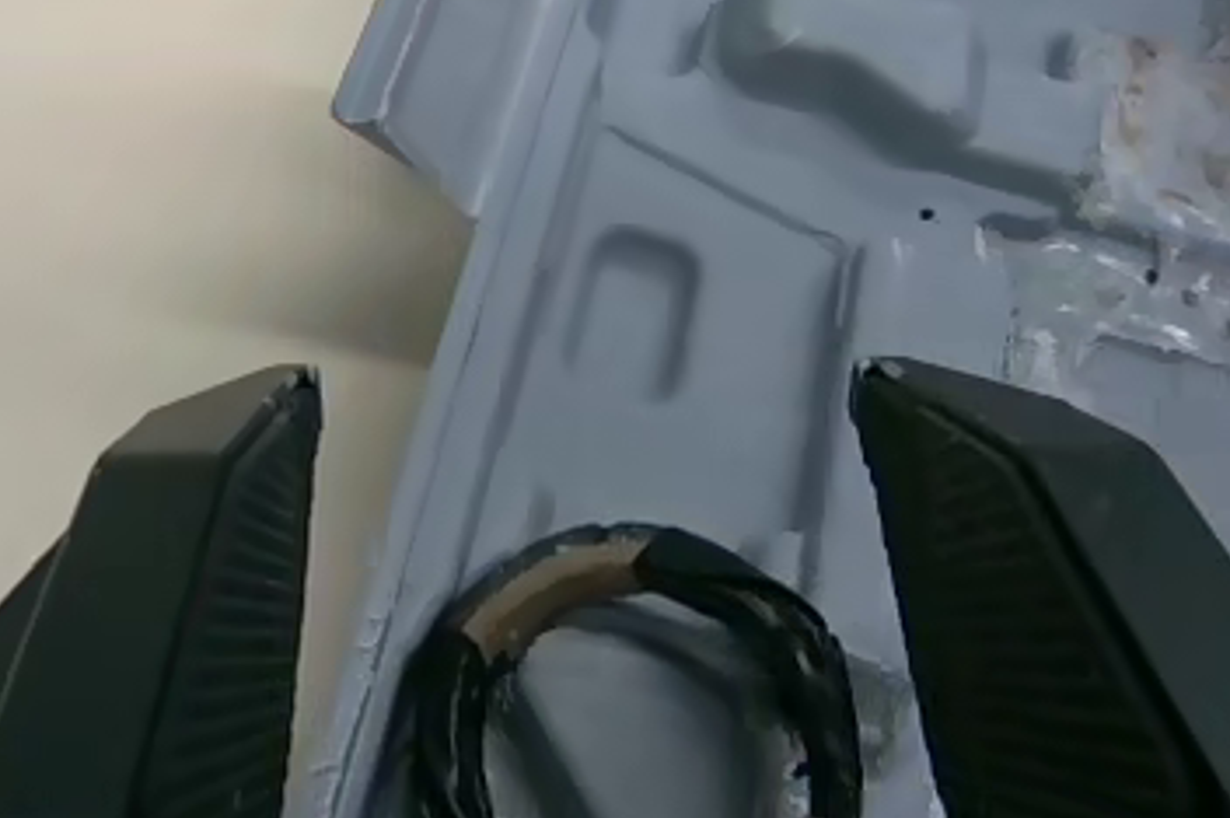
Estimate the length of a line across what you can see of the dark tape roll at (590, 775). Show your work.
Actual size ~ 4.3 cm
Endpoints: (417, 790), (856, 753)
Apparent size = sqrt((856 - 417)**2 + (790 - 753)**2) = 441 px
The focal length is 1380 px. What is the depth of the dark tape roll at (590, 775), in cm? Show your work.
Distance from the camera = focal length * actual size / apparent size = 1380 * 4.3 / 441 = 13.5 cm
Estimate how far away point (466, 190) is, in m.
0.157
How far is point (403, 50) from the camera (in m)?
0.150
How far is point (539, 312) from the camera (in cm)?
15.8
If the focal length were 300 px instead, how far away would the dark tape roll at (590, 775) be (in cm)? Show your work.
Distance from the camera = focal length * actual size / apparent size = 300 * 4.3 / 441 = 2.9 cm
